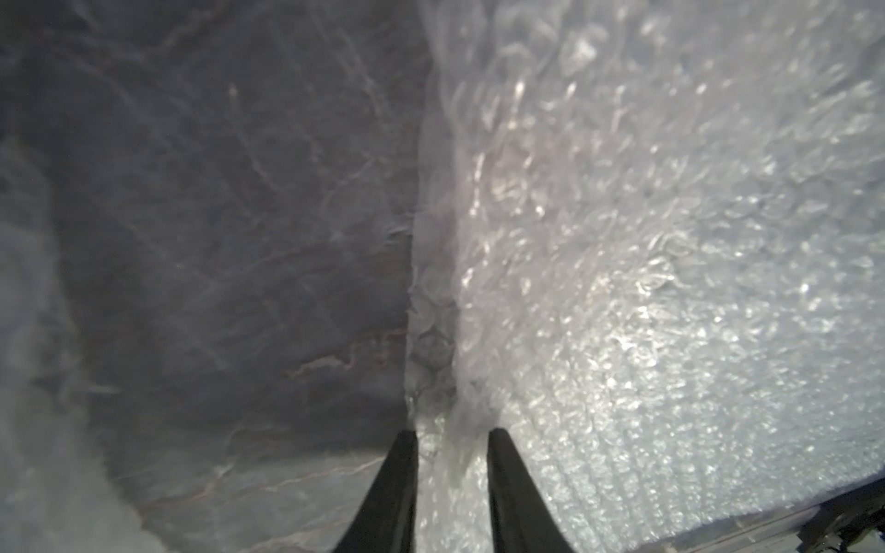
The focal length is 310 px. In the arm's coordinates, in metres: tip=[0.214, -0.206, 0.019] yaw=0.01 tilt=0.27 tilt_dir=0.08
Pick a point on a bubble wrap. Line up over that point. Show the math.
Bubble wrap: pixel (650, 246)
Spot straight below the gripper: (442, 436)
Offset right in the picture ≈ 0.053 m
Offset up in the picture ≈ 0.058 m
Picture right, in the arm's axes = (cos(yaw), sin(yaw)) = (cos(0.01), sin(0.01)) = (1.000, 0.010)
Picture up, in the arm's axes = (-sin(yaw), cos(yaw)) = (-0.010, 1.000)
Move = offset right * picture right + offset up * picture up = 0.053 * (1.000, 0.010) + 0.058 * (-0.010, 1.000) = (0.052, 0.059) m
Goal = tip + move = (0.214, -0.206) + (0.052, 0.059) = (0.266, -0.147) m
Distance to move = sqrt(0.052^2 + 0.059^2) = 0.079 m
Lined up to begin with (within 0.02 m)? 0.079 >= 0.02, so no
